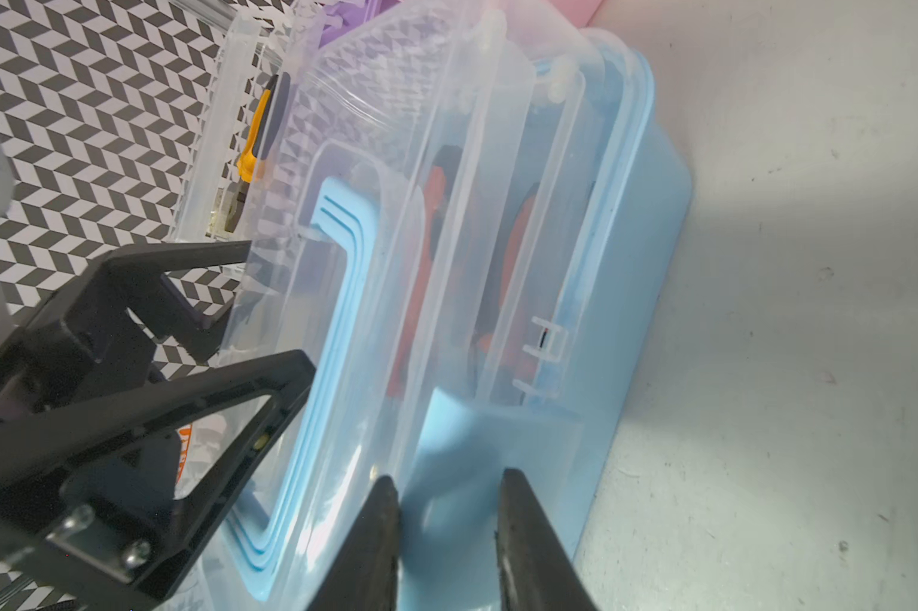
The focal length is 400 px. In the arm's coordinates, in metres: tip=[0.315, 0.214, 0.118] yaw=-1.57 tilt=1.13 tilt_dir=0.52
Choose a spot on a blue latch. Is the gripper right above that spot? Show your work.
Blue latch: pixel (473, 454)
Going straight down, the gripper lands at: (615, 483)
Error right in the picture: about 0.016 m (measured parallel to the ground, though from here the point appears left of the landing spot)
Error up in the picture: about 0.008 m
Picture right, in the arm's axes = (cos(yaw), sin(yaw)) = (cos(-1.57), sin(-1.57)) = (0.001, -1.000)
Picture up, in the arm's axes = (-sin(yaw), cos(yaw)) = (1.000, 0.001)
Move = error right * picture right + error up * picture up = 0.016 * (0.001, -1.000) + 0.008 * (1.000, 0.001) = (0.008, -0.016) m
Target = tip + move = (0.315, 0.214) + (0.008, -0.016) = (0.323, 0.198) m
Length of the move = sqrt(0.008^2 + (-0.016)^2) = 0.018 m
Lined up (within 0.02 m)? 0.018 < 0.02, so yes
